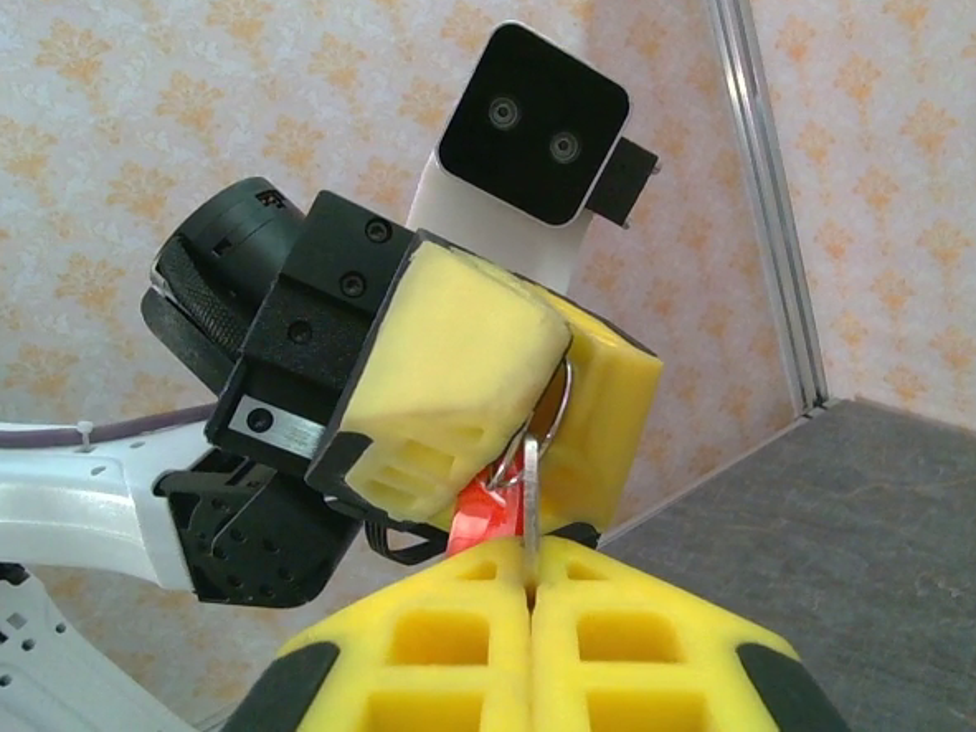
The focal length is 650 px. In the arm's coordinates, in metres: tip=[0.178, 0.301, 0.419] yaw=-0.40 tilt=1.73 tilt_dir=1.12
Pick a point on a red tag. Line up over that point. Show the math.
Red tag: at (486, 513)
Going straight down, the gripper lands at: (537, 573)
Gap right in the picture ~ -0.007 m
Gap up in the picture ~ 0.012 m
Picture right, in the arm's axes = (cos(yaw), sin(yaw)) = (cos(-0.40), sin(-0.40)) = (0.921, -0.389)
Picture up, in the arm's axes = (-sin(yaw), cos(yaw)) = (0.389, 0.921)
Move = gap right * picture right + gap up * picture up = -0.007 * (0.921, -0.389) + 0.012 * (0.389, 0.921) = (-0.002, 0.014) m
New position = tip + move = (0.178, 0.301) + (-0.002, 0.014) = (0.176, 0.315) m
Length of the move = sqrt((-0.002)**2 + 0.014**2) = 0.014 m
Lined up before the move (within 0.02 m)? 0.014 < 0.02, so yes
